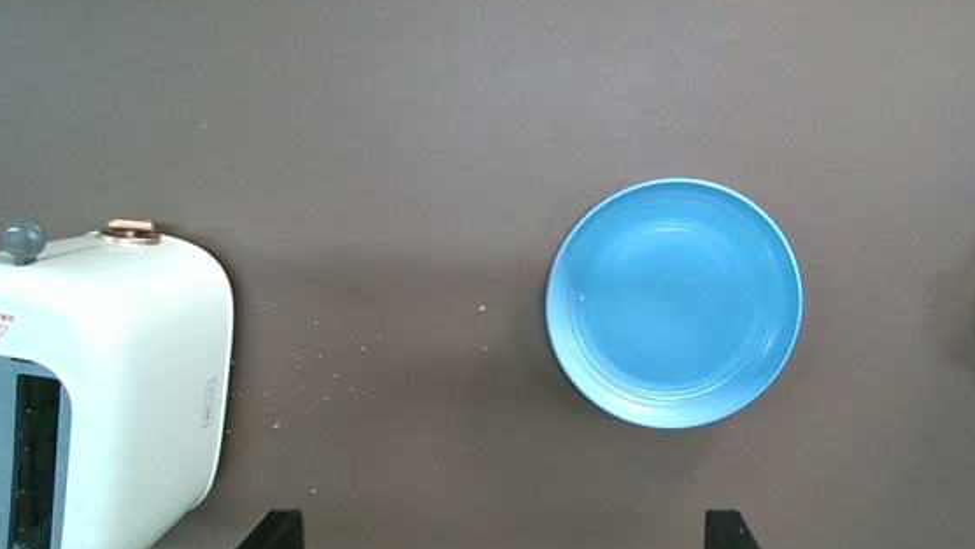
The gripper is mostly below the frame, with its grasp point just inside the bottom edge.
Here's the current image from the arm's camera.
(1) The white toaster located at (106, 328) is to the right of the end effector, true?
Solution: No
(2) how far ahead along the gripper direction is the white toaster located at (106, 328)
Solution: Around 22.9 cm forward.
